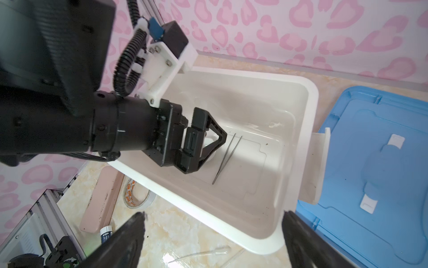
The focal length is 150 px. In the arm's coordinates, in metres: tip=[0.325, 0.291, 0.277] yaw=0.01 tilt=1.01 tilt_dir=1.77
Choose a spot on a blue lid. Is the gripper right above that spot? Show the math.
Blue lid: pixel (370, 162)
Going straight down, the gripper lands at: (236, 222)
Offset right in the image ≈ 0.251 m
Offset up in the image ≈ 0.096 m
Image right, in the arm's axes = (cos(yaw), sin(yaw)) = (cos(0.01), sin(0.01)) = (1.000, 0.010)
Image up, in the arm's axes = (-sin(yaw), cos(yaw)) = (-0.010, 1.000)
Move = offset right × image right + offset up × image up = 0.251 × (1.000, 0.010) + 0.096 × (-0.010, 1.000) = (0.250, 0.099) m
New position = tip + move = (0.325, 0.291) + (0.250, 0.099) = (0.575, 0.390) m
Distance to move = √(0.250² + 0.099²) = 0.269 m
Lined up (within 0.02 m)? 0.269 ≥ 0.02, so no
